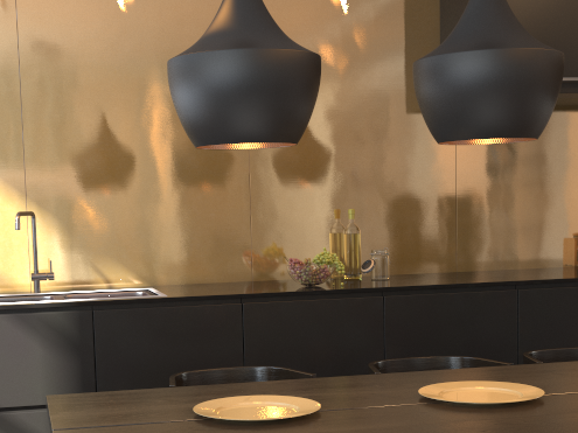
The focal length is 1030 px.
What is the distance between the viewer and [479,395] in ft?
9.94

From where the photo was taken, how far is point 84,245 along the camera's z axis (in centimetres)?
486

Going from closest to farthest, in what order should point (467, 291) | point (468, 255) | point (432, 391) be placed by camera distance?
point (432, 391), point (467, 291), point (468, 255)

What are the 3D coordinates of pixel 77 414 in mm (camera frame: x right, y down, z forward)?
(-596, 558, 2848)

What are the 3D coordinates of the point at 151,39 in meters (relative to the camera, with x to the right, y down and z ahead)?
(-0.65, -0.83, 4.94)

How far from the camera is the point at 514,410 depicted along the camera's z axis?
2.80 meters

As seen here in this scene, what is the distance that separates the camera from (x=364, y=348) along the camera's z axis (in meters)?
4.48

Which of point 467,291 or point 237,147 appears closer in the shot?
point 237,147

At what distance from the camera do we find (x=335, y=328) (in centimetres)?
445

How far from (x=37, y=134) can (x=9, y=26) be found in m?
0.50

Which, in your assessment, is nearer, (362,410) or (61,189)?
(362,410)

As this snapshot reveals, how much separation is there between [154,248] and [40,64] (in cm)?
100

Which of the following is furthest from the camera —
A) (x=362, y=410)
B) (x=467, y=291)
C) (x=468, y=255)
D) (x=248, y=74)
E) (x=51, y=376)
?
(x=468, y=255)

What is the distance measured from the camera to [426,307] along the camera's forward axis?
4.55 m

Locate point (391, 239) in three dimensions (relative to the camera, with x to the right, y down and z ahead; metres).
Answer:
(0.52, 0.12, 5.26)

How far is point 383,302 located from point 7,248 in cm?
176

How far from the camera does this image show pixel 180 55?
8.81 feet

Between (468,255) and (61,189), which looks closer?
(61,189)

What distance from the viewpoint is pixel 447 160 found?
17.5 feet

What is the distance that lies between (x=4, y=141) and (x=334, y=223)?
1.64 meters

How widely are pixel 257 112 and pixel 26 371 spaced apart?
6.47 feet

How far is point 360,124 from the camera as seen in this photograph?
17.1ft

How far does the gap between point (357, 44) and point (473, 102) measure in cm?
245
